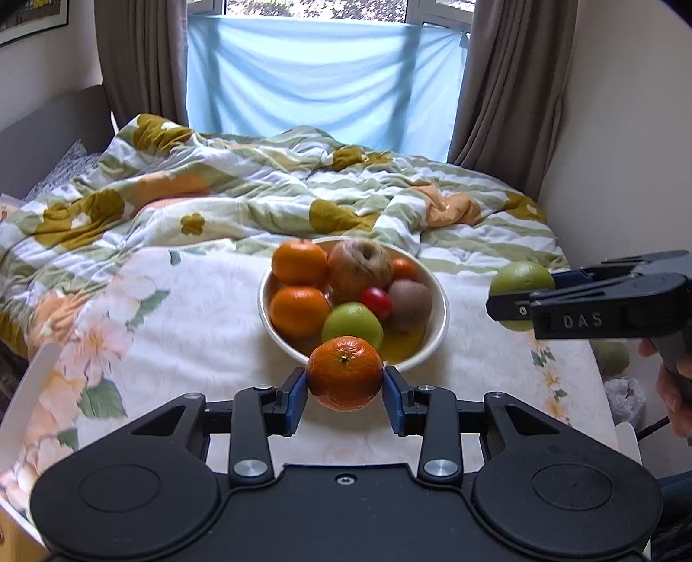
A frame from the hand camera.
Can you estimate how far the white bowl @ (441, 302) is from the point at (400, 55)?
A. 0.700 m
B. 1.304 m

B. 1.304 m

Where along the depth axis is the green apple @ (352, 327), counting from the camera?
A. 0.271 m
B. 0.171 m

A. 0.271 m

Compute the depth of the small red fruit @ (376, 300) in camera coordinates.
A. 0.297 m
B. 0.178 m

A. 0.297 m

